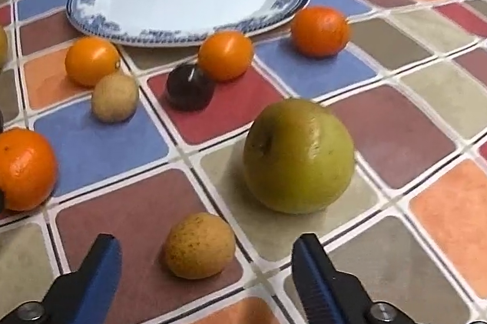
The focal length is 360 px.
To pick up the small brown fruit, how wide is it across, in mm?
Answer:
approx. 30 millimetres
